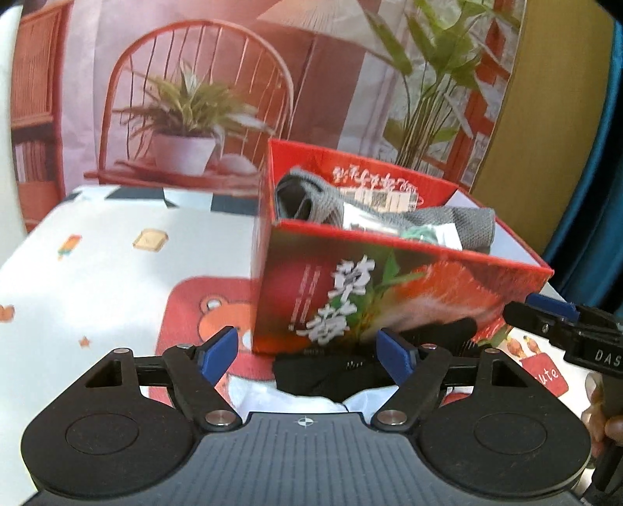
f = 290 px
Query: What's the depth to the surface at (479, 72)?
Result: 494 mm
Query: What's the depth to the red box at (389, 296)?
Result: 214 mm
Query: Please report the distance between the lens and the surface at (399, 46).
Result: 462 mm
Query: Tell which is farther away: the surface at (279, 296) or the surface at (420, 212).
Result: the surface at (420, 212)
Query: What is the direct line distance between the surface at (279, 296) and the red box at (389, 296)?
Result: 82 mm
Query: How far does the surface at (217, 227) lie from the point of view of this shot?
Result: 391 mm
Query: How far back from the lens is the surface at (80, 158)?
Result: 490 mm
